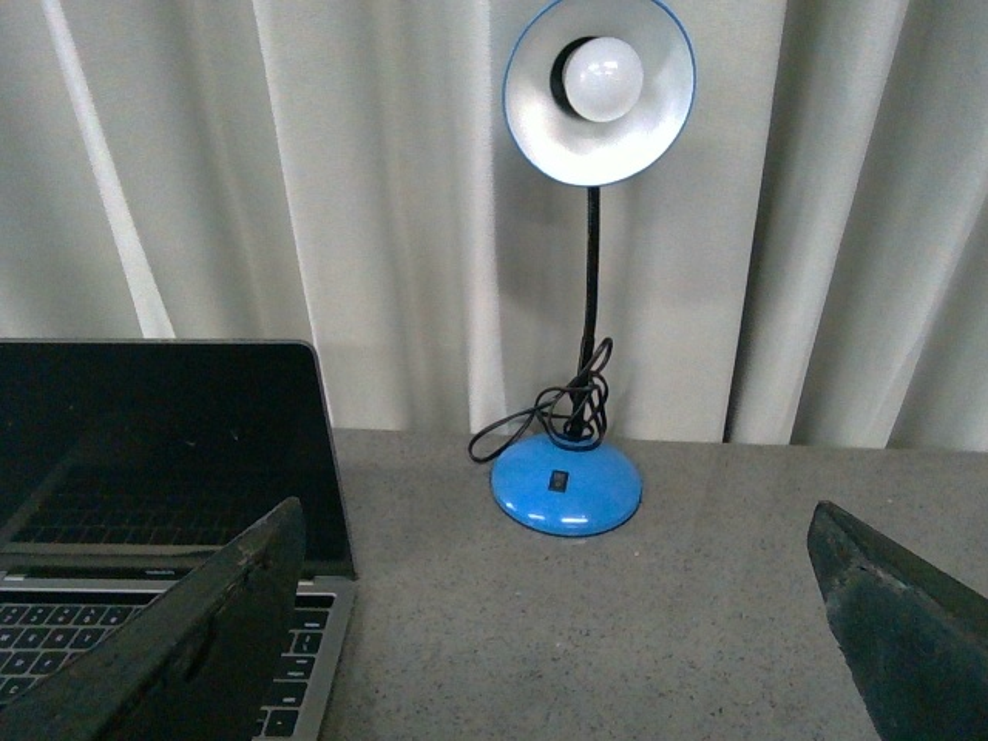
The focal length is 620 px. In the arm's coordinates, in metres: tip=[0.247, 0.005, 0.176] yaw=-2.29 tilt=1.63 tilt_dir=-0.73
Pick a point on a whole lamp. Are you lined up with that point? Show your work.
Whole lamp: pixel (598, 93)
Spot straight below the gripper: below the picture
Gap right in the picture: about 0.056 m
Gap up in the picture: about 0.329 m
Picture right, in the arm's axes = (cos(yaw), sin(yaw)) = (cos(-2.29), sin(-2.29)) = (-0.659, -0.752)
Picture up, in the arm's axes = (-sin(yaw), cos(yaw)) = (0.752, -0.659)
Move = gap right * picture right + gap up * picture up = 0.056 * (-0.659, -0.752) + 0.329 * (0.752, -0.659) = (0.211, -0.259) m
Goal = tip + move = (0.247, 0.005) + (0.211, -0.259) = (0.458, -0.254) m
Length of the move = sqrt(0.211^2 + (-0.259)^2) = 0.334 m
Lined up (within 0.02 m)? 0.334 >= 0.02, so no
